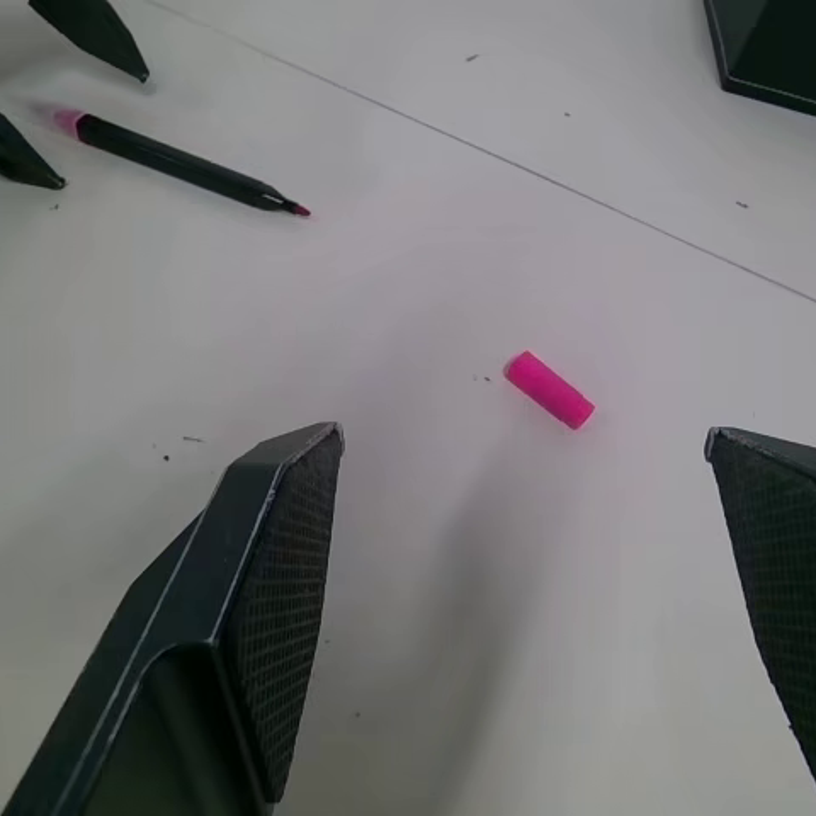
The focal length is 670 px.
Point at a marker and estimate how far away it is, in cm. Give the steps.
Location: (82, 126)
Edges: (51, 114), (308, 215)
Apparent size = √((308 - 51)² + (215 - 114)²) = 276 px
Real size ≈ 10.5 cm
Depth = focal length · real size / apparent size = 670 · 10.5 / 276 = 25.5 cm
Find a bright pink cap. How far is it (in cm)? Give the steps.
Location: (524, 373)
Edges: (512, 360), (586, 420)
Apparent size = √((586 - 512)² + (420 - 360)²) = 95 px
Real size ≈ 3.1 cm
Depth = focal length · real size / apparent size = 670 · 3.1 / 95 = 21.9 cm
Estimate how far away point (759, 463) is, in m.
0.084
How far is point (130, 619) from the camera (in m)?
0.059
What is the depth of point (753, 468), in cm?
8.6
